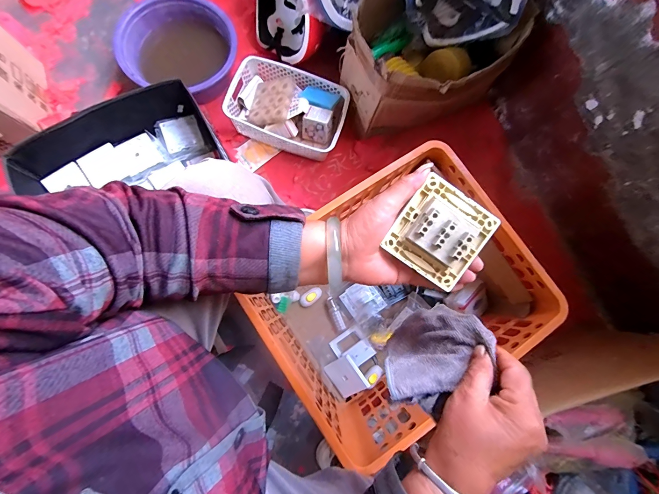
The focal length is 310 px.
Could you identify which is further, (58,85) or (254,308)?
(58,85)

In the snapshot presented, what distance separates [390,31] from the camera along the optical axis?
2.444 feet

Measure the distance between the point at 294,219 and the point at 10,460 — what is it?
229 mm

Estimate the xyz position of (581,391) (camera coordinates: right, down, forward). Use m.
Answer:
(0.417, 0.238, 0.515)

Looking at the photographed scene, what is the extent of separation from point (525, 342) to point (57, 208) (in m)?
0.65

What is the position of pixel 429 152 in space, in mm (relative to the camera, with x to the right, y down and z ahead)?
(187, -178, 585)

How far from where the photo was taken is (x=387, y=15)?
0.74 meters

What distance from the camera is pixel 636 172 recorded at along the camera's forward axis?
63.7 cm

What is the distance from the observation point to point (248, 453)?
297 mm

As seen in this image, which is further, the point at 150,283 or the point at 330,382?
the point at 330,382

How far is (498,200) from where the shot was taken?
875mm

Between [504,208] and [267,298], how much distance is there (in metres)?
0.69

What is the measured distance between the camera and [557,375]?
0.58m

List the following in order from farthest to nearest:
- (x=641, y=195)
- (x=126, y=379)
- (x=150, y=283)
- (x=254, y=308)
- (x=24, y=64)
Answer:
(x=24, y=64), (x=641, y=195), (x=254, y=308), (x=150, y=283), (x=126, y=379)

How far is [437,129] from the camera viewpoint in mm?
863

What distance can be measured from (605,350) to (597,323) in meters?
0.32

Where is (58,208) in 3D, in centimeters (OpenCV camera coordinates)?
(-19.5, -2.7, 22.5)

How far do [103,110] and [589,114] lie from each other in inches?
41.15

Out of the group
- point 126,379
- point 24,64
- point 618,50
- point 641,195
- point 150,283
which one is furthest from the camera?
point 24,64

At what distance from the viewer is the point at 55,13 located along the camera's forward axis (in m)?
0.92

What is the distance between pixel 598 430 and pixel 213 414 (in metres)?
0.68

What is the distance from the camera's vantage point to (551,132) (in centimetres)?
78.2

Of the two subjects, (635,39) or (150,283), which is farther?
(635,39)
